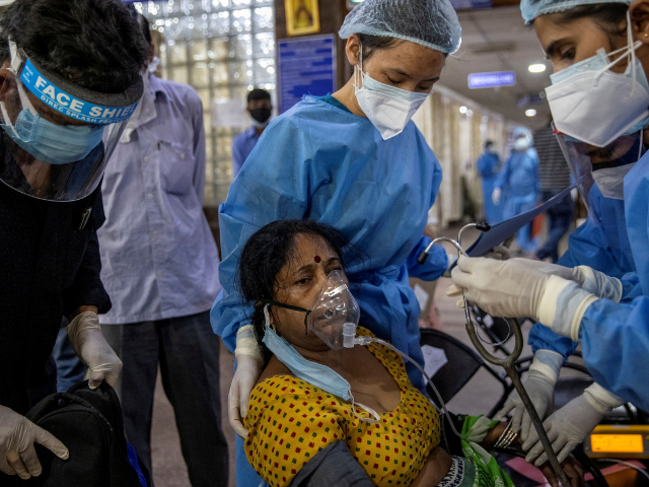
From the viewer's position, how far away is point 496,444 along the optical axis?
1.55m

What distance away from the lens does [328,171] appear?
1.49 metres

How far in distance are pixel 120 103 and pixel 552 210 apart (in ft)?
15.9

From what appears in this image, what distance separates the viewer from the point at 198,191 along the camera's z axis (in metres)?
2.54

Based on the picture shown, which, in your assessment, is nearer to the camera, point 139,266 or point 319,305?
point 319,305

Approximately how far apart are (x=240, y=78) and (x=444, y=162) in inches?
308

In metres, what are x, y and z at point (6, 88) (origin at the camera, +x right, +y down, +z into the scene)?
(-0.59, -0.29, 1.08)

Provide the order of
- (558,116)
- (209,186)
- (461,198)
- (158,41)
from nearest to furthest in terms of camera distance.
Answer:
(558,116), (158,41), (209,186), (461,198)

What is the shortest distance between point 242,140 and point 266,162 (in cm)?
256

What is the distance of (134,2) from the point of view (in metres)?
4.14

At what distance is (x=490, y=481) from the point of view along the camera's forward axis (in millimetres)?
1439

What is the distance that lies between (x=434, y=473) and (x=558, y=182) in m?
4.10

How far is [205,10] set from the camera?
14.3 ft

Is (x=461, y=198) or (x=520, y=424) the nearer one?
(x=520, y=424)

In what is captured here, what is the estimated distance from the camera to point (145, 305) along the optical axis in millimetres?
2045

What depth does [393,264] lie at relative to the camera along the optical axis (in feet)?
5.32

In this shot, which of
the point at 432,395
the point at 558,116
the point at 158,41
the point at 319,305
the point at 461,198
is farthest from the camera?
the point at 461,198

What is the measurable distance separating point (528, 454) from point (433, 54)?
1.02 meters

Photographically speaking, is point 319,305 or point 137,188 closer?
point 319,305

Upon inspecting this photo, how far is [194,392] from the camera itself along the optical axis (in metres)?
2.07

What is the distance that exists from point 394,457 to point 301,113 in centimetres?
85

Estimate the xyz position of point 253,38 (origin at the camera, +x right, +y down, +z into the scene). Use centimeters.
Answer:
(-52, -149, 427)

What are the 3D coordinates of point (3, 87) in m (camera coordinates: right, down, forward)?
(-0.60, -0.29, 1.09)
